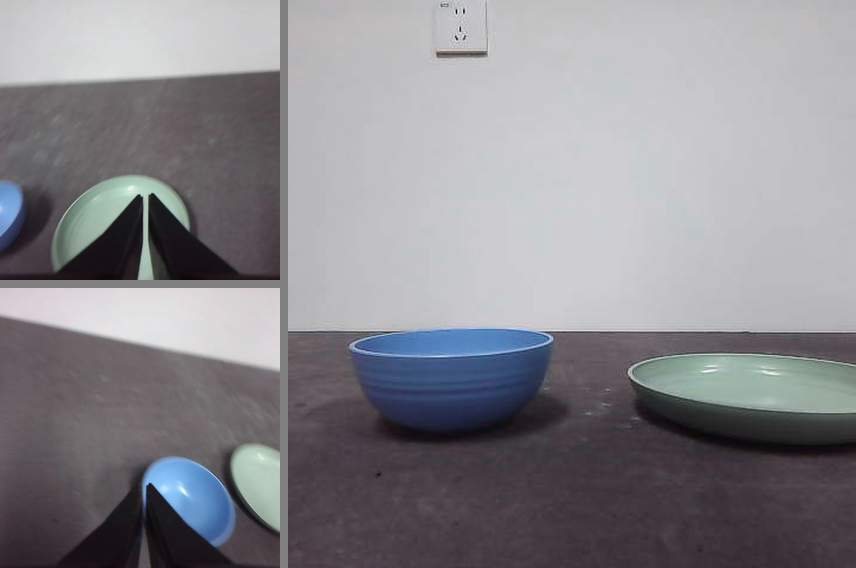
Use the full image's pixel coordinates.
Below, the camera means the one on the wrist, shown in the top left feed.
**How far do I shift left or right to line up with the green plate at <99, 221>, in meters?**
For the green plate at <99, 221>: 0.073 m left.

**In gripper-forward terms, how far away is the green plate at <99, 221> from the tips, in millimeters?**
Looks like 244 mm.

